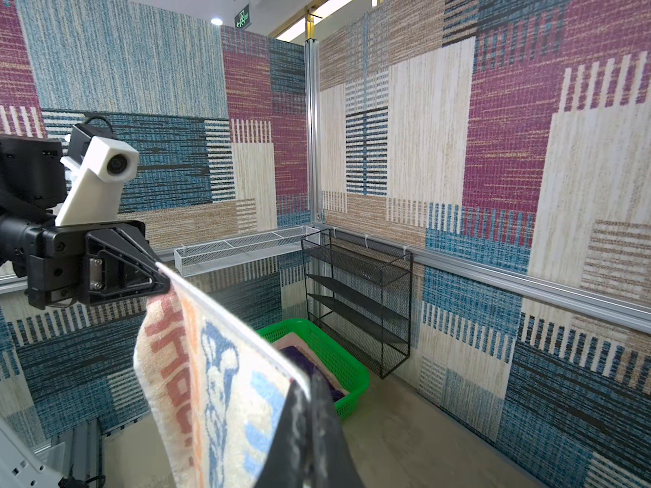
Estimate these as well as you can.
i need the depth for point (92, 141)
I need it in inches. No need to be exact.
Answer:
9
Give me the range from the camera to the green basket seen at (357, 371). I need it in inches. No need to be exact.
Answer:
29
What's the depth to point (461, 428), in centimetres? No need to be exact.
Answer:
69
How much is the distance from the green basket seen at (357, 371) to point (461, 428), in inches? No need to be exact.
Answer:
11
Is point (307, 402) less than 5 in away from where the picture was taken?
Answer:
Yes
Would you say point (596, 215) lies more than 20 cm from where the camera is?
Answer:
Yes
